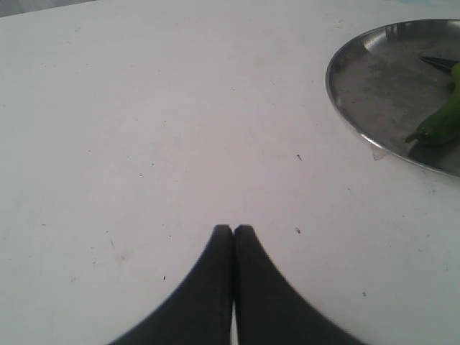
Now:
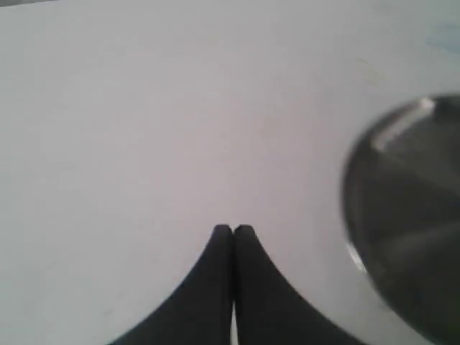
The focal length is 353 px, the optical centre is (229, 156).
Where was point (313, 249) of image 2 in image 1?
[296, 117]
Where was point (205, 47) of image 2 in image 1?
[194, 17]
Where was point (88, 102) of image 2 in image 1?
[93, 55]
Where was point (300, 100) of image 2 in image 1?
[279, 37]
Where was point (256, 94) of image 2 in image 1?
[240, 38]
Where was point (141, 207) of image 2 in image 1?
[143, 109]
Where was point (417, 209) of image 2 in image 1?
[384, 85]
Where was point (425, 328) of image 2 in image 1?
[398, 148]
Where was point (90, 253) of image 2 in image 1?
[99, 138]
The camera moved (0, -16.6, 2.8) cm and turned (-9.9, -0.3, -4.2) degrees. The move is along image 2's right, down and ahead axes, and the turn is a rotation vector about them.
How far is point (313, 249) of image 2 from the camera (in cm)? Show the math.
Match in image 1: (296, 117)
Lens distortion: small
With the camera's turn undone = (296, 117) rotated by (9.9, 0.3, 4.2) degrees = (305, 59)
Shift in y = 59 - 249 = -190 px
Pixels from centre = 59 - 156 = -97 px
Depth = (focal length * move down - pixels from centre * move ahead) / shift = (353 * (-16.6) - (-97) * 2.8) / (-190) = (-5859.8 - (-271.6)) / (-190) = -5588.2 / (-190) = 29.4 cm
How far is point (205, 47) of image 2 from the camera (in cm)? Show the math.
Match in image 1: (194, 17)
Lens distortion: small
With the camera's turn undone = (194, 17) rotated by (9.9, 0.3, 4.2) degrees = (206, -62)
Shift in y = -62 - 47 = -109 px
Pixels from centre = -62 - 156 = -218 px
Depth = (focal length * move down - pixels from centre * move ahead) / shift = (353 * (-16.6) - (-218) * 2.8) / (-109) = (-5859.8 - (-610.4)) / (-109) = -5249.4 / (-109) = 48.2 cm
